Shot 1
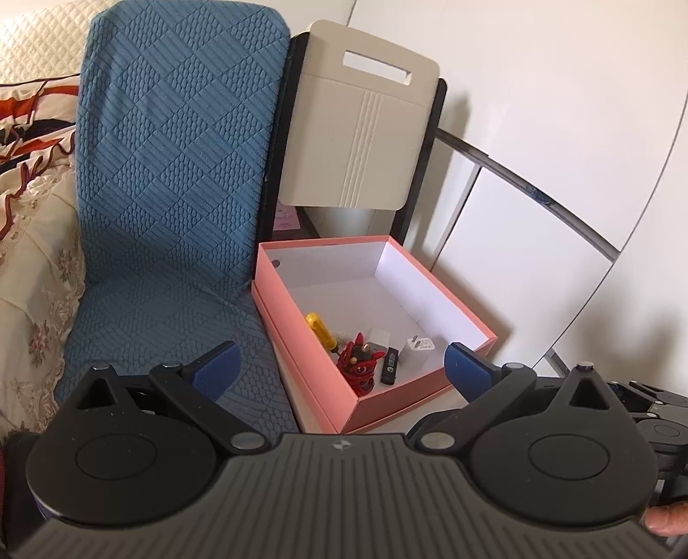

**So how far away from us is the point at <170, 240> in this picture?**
54.0 cm

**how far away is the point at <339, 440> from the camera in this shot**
6.1 cm

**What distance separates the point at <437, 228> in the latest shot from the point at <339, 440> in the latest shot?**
79.9 cm

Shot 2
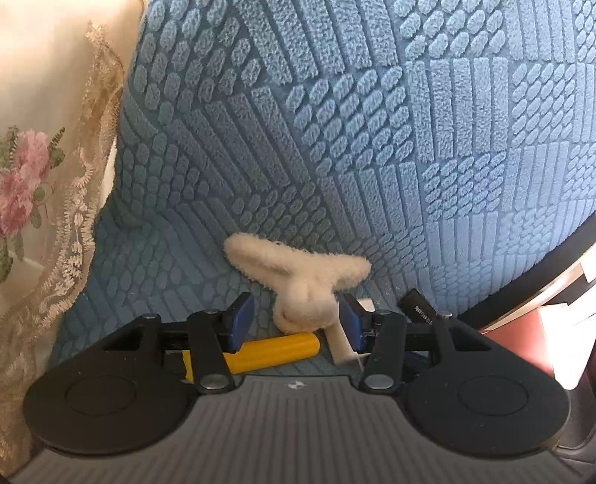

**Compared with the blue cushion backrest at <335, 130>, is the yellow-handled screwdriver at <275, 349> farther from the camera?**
Yep

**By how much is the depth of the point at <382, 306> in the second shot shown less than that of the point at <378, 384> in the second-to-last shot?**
27.4 cm

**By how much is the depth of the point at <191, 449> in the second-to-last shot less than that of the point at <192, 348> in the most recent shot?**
2.1 cm

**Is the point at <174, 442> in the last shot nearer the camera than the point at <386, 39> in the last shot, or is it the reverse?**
The point at <174, 442> in the last shot

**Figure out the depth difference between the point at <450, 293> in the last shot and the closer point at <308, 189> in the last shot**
8.7 cm

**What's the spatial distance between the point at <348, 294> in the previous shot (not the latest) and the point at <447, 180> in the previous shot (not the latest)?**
37.7 cm

